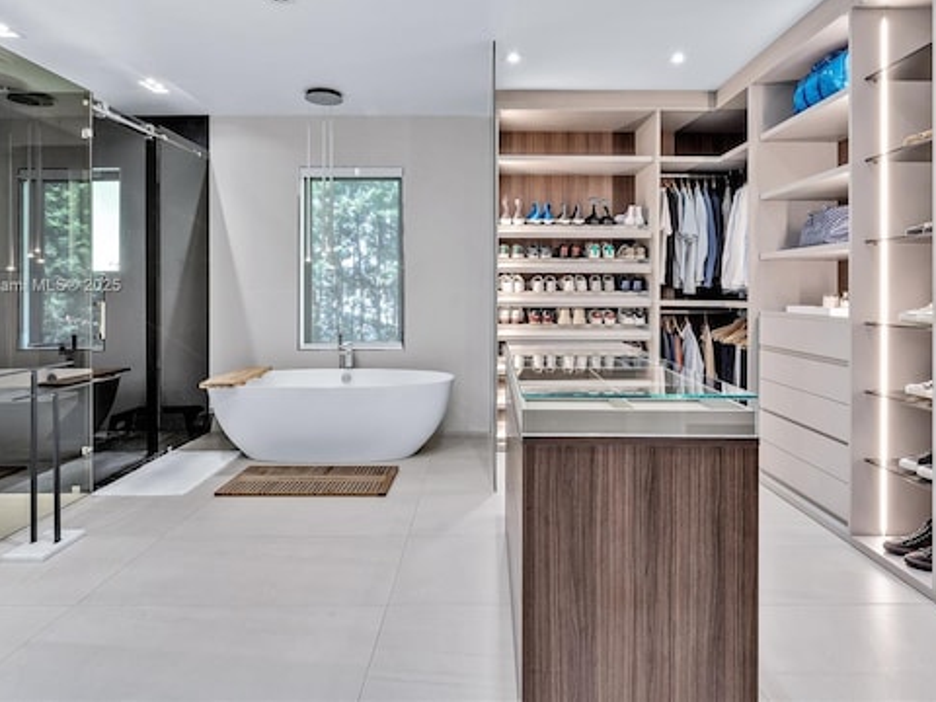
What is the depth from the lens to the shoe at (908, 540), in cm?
285.3
